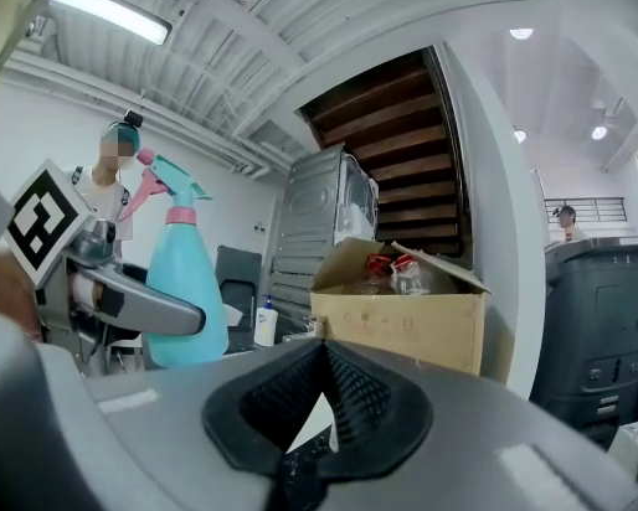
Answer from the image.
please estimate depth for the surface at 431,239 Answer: 2106 millimeters
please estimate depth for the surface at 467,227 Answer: 1888 millimeters
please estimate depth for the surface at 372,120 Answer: 1420 millimeters
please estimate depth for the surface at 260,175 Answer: 2496 millimeters
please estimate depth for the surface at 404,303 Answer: 429 millimeters
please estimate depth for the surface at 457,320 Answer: 349 millimeters
